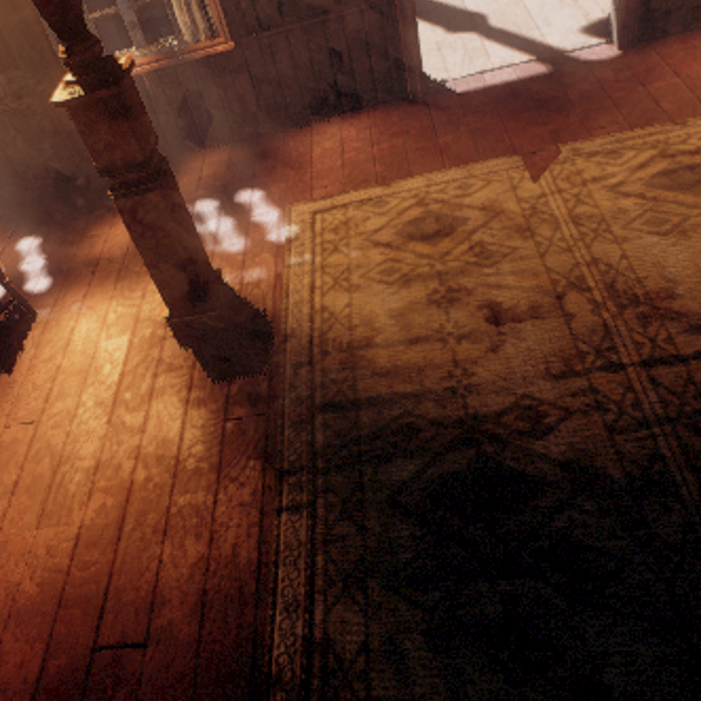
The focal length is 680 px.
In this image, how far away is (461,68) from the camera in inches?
237

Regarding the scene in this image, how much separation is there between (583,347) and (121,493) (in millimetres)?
2497

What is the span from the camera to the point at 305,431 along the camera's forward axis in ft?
11.5

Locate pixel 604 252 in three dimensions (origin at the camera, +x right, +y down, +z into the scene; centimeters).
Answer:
(141, -56, 403)

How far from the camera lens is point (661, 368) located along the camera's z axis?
11.1 feet

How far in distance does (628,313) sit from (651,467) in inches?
37.1

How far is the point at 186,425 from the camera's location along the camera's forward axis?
373cm

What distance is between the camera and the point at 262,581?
301 cm

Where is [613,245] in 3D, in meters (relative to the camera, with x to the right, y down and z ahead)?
(1.47, -0.60, 4.05)

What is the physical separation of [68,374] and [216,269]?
119 centimetres

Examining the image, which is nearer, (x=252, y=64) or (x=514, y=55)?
(x=252, y=64)

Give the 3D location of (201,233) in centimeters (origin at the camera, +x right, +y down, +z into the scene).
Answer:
(-116, -90, 507)

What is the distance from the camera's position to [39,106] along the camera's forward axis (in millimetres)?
5690

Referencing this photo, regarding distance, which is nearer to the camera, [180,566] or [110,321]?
[180,566]

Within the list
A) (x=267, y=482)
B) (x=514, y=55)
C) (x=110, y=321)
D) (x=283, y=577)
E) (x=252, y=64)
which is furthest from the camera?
(x=514, y=55)

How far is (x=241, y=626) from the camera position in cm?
288

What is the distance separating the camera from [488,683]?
255 cm

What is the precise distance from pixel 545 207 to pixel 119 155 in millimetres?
2626

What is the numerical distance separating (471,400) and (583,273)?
108cm

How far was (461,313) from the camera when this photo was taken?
3896 millimetres

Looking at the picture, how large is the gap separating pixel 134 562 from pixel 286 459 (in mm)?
890

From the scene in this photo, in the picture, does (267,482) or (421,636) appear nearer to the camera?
(421,636)

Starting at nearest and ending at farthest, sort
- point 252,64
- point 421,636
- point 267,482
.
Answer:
point 421,636
point 267,482
point 252,64
